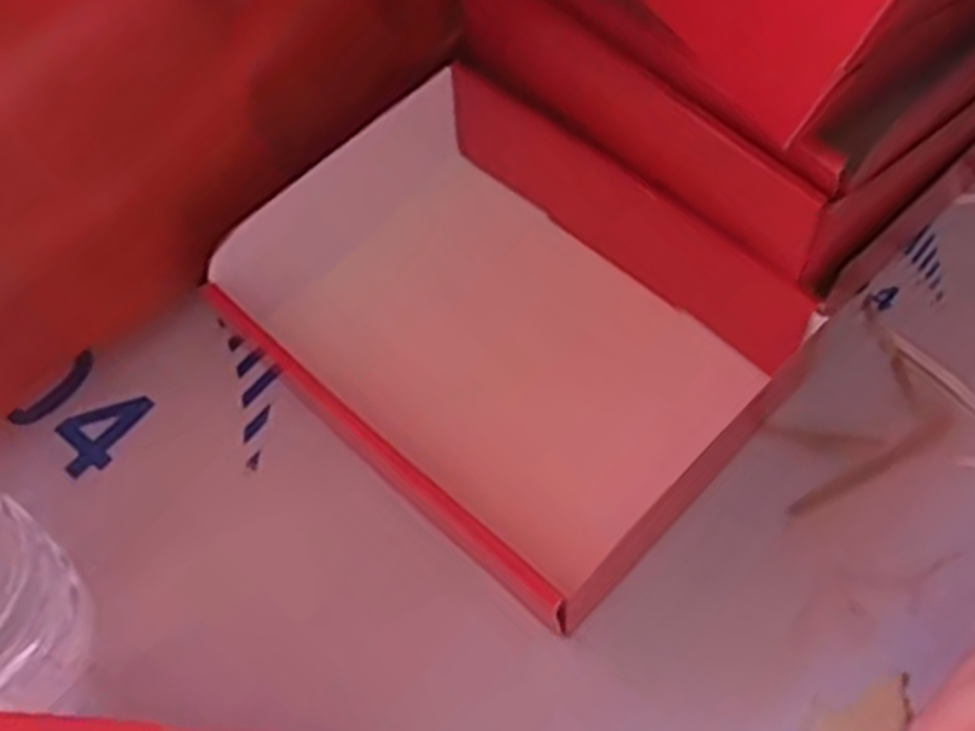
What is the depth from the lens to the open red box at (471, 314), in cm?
39.3
